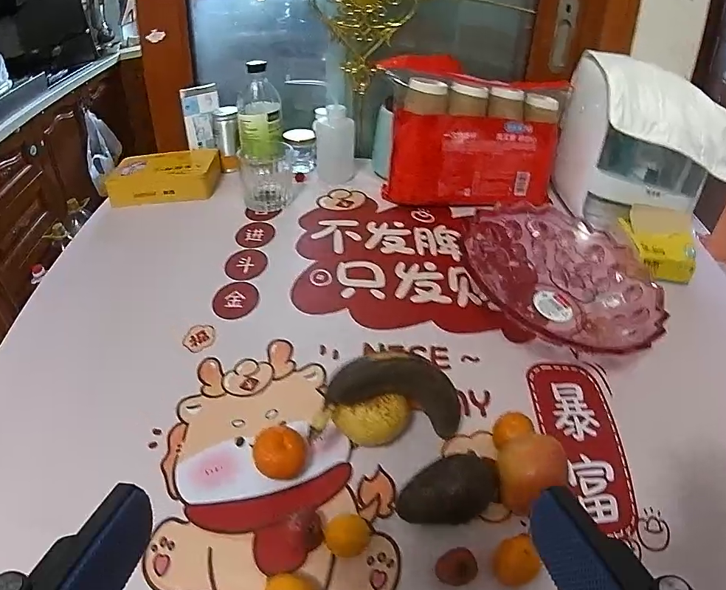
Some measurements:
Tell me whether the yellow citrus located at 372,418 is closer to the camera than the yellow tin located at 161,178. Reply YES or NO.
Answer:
YES
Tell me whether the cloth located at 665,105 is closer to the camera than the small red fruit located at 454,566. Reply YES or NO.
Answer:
NO
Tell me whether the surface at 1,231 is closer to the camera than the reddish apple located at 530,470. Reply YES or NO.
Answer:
NO
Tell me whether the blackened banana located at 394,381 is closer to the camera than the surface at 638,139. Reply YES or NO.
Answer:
YES
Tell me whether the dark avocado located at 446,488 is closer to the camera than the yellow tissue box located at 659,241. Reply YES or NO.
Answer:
YES
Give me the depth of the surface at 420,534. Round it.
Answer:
32 cm
